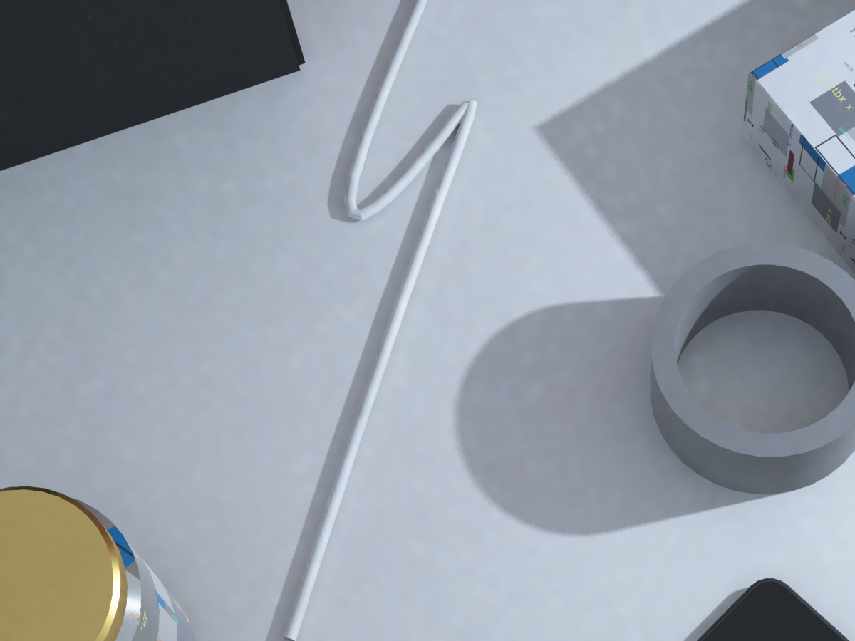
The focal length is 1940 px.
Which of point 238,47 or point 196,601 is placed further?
point 238,47

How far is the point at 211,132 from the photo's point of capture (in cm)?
92.7

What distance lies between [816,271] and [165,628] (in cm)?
30.6

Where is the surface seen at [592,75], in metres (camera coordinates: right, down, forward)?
(0.078, -0.116, 0.920)

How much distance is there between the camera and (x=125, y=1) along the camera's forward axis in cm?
84.5

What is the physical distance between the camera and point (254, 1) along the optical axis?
2.871ft

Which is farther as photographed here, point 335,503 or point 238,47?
point 238,47

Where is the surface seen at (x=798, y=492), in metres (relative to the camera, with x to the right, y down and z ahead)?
(0.158, 0.073, 0.829)

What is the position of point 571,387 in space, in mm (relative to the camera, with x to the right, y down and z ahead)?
(64, 29, 858)

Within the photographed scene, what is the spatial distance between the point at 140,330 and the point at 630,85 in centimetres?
25.7

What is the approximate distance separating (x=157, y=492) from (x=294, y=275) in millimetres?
118

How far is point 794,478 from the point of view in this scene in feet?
2.671

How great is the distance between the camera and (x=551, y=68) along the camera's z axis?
0.923 m

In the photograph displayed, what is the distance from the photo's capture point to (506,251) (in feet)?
2.911

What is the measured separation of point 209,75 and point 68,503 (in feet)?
0.885

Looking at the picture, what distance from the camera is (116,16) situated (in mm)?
852

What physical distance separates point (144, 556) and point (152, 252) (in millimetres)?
147

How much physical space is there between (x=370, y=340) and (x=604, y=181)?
0.132 m

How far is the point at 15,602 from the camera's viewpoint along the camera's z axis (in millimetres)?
707

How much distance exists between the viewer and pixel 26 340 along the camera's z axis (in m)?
0.893

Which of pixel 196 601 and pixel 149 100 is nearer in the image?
pixel 196 601
